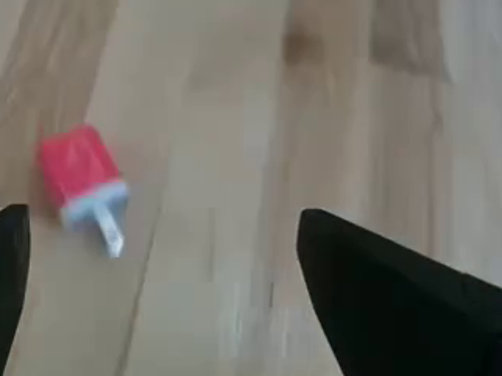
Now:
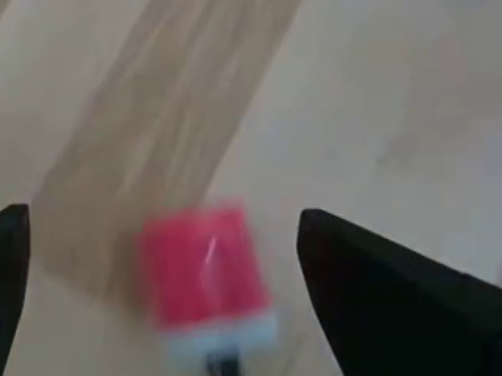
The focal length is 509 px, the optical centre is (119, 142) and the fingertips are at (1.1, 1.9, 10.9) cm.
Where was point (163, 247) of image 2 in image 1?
[50, 161]
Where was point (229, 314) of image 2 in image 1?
[94, 187]
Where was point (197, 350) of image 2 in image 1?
[80, 214]
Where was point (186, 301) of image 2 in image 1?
[67, 187]
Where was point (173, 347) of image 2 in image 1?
[66, 217]
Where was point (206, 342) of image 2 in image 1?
[84, 207]
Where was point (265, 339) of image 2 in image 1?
[121, 196]
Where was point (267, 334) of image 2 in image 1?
[122, 193]
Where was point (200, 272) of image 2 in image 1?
[73, 167]
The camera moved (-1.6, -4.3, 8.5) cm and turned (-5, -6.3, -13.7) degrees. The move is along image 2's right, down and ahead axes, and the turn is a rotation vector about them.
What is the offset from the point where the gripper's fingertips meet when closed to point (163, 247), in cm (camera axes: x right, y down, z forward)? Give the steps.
In image 1: (50, 161)
Lens distortion: small
Without the rotation = (50, 161) rotated by (5, 6.3, 13.7) degrees = (109, 107)
Shift in y = 107 - 247 = -140 px
Pixels from centre = 107 - 142 = -35 px
Depth = (focal length * move down - pixels from centre * move ahead) / shift = (509 * (-4.3) - (-35) * 8.5) / (-140) = (-2188.7 - (-297.5)) / (-140) = -1891.2 / (-140) = 13.5 cm
Right of the camera = (x - centre x) * depth / focal length = (163 - 119) * 13.5 / 509 = 1.2 cm
Down from the camera = (y - centre y) * depth / focal length = (247 - 142) * 13.5 / 509 = 2.8 cm
From the fingertips = (right, down, depth) - fingertips = (1.2, 2.8, 13.5) - (1.1, 1.9, 10.9) = (0.1, 0.9, 2.6) cm
Would the fingertips close on that exact spot? no
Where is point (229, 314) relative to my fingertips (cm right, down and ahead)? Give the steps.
In image 1: (94, 187)
Lens distortion: small
Without the rotation = (94, 187) rotated by (5, 6.3, 13.7) degrees = (145, 142)
Shift in y = 142 - 314 = -172 px
Pixels from centre = 142 - 142 = 0 px
Depth = (focal length * move down - pixels from centre * move ahead) / shift = (509 * (-4.3) - 0 * 8.5) / (-172) = (-2188.7 - 0) / (-172) = -2188.7 / (-172) = 12.7 cm
Right of the camera = (x - centre x) * depth / focal length = (229 - 119) * 12.7 / 509 = 2.7 cm
Down from the camera = (y - centre y) * depth / focal length = (314 - 142) * 12.7 / 509 = 4.3 cm
From the fingertips = (right, down, depth) - fingertips = (2.7, 4.3, 12.7) - (1.1, 1.9, 10.9) = (1.6, 2.4, 1.8) cm
Would the fingertips close on that exact spot? no
